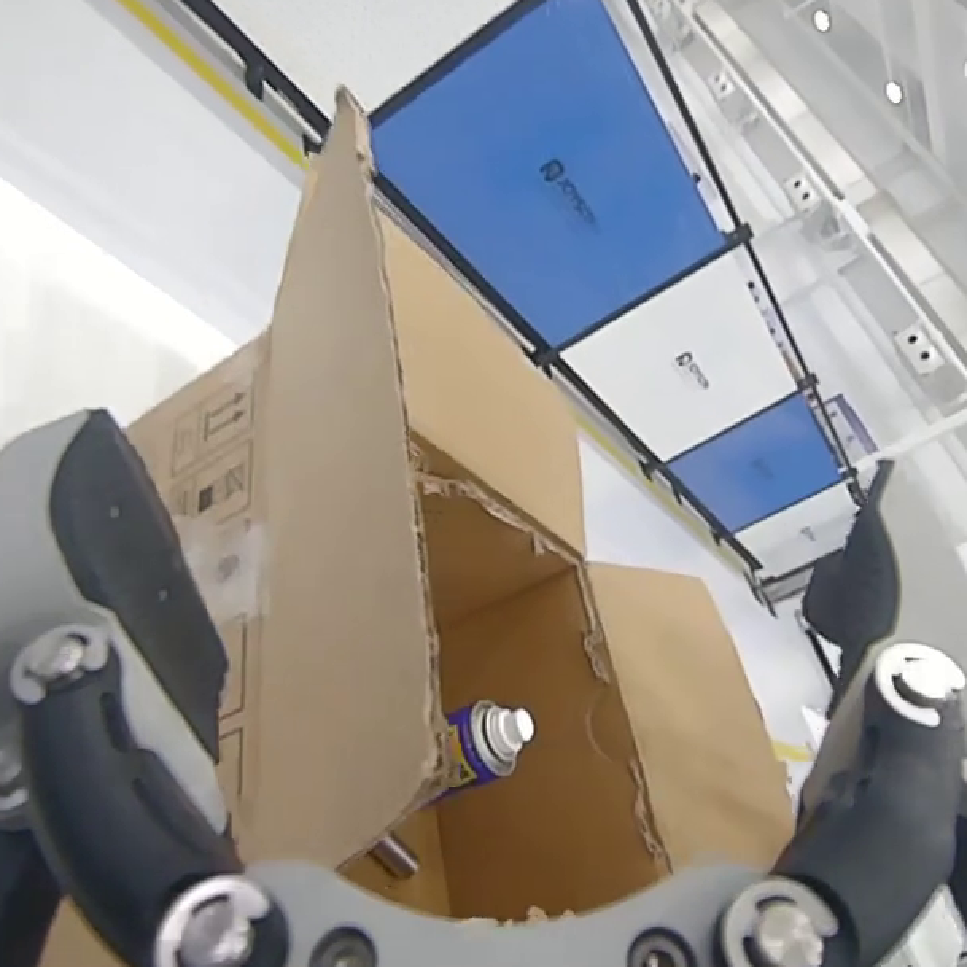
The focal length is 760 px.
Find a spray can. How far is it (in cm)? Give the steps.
Position in the image: (476, 738)
Endpoints: (487, 700), (487, 783)
Apparent size = 783 - 700 = 83 px
Actual size ~ 4.6 cm
Depth = focal length * actual size / apparent size = 760 * 4.6 / 83 = 42.1 cm
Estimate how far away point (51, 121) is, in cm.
148.2
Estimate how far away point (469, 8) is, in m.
2.25
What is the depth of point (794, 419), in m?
4.44
